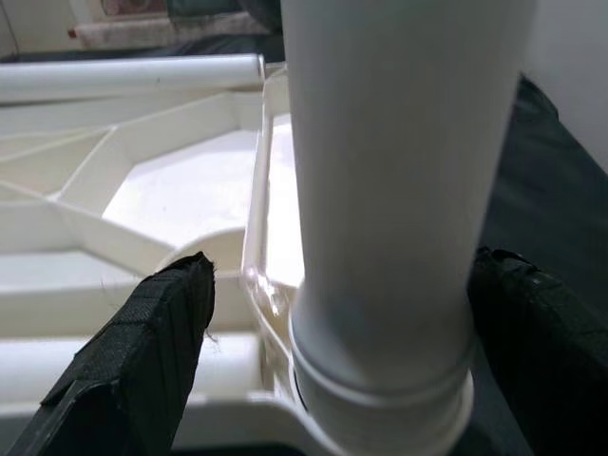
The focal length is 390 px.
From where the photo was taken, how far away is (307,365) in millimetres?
84

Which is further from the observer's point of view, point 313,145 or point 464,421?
point 464,421

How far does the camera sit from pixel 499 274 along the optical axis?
82mm

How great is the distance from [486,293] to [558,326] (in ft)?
0.062

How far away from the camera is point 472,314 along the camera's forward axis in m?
0.089

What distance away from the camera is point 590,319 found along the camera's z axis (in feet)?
0.221

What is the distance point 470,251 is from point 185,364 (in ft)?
0.206

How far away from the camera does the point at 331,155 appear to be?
0.060 meters

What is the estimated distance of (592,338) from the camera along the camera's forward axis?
63mm

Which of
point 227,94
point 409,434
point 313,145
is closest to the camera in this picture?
point 313,145

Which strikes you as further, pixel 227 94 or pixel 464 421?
pixel 227 94

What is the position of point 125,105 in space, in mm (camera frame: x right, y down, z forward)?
(-135, -91, 290)

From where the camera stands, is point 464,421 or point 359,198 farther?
point 464,421

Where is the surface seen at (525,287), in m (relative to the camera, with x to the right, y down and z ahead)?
(0.043, 0.012, 0.075)

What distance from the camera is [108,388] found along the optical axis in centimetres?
5.8

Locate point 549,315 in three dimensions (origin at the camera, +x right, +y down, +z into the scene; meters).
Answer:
(0.044, 0.016, 0.069)

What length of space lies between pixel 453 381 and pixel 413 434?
0.019 meters

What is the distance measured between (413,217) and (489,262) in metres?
0.037

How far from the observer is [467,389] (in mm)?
84

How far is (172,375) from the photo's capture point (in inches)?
2.97

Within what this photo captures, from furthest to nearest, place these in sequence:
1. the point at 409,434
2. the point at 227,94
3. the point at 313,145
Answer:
the point at 227,94 → the point at 409,434 → the point at 313,145
